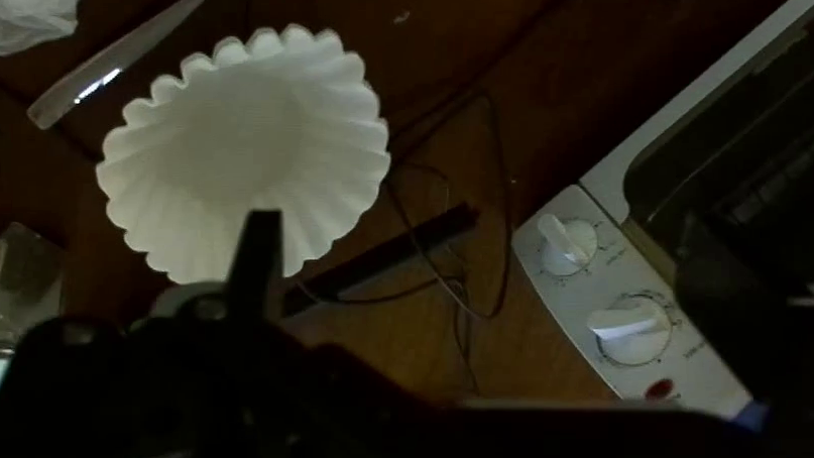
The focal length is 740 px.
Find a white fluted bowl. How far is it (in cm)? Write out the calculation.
Position in the image: (255, 134)
Edge pixels: (128, 243), (364, 81)
Size in the image = sqrt((364 - 128)^2 + (243 - 81)^2) = 286 px
Actual size: about 15.4 cm
Depth = focal length * actual size / size in the image = 740 * 15.4 / 286 = 39.8 cm
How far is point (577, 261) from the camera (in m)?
0.465
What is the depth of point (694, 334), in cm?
40.7
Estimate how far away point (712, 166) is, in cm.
44.9
